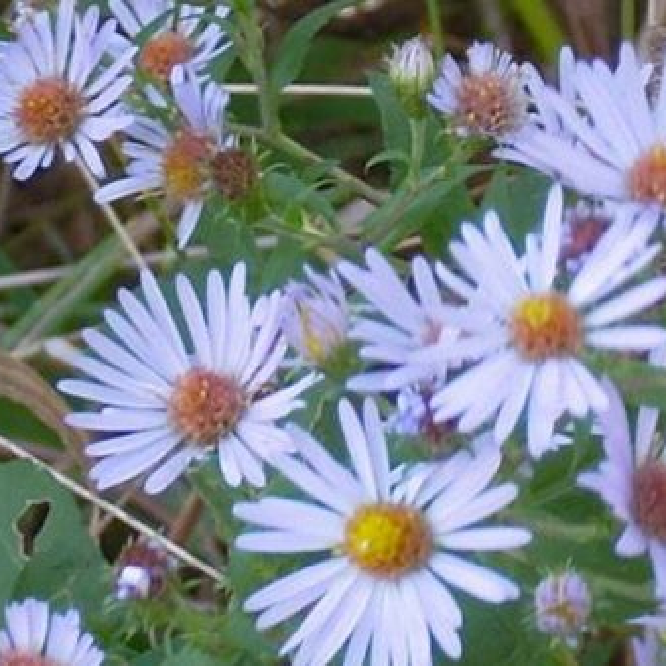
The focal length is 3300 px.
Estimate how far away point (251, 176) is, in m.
0.334
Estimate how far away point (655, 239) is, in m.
0.306
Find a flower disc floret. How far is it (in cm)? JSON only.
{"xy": [387, 540], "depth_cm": 30.7}
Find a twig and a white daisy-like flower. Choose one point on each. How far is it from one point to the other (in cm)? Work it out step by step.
Twig: pixel (91, 497), depth: about 38.3 cm
White daisy-like flower: pixel (542, 324), depth: about 29.7 cm
Offset in the image plane: about 5.2 cm
Depth offset = 38.3 - 29.7 = 8.6 cm
Distance = sqrt(offset in the image plane^2 + depth offset^2) = sqrt(5.2^2 + 8.6^2) = 10.0 cm
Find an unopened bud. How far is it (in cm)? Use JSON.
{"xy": [412, 73], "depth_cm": 34.1}
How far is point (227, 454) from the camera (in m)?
0.328
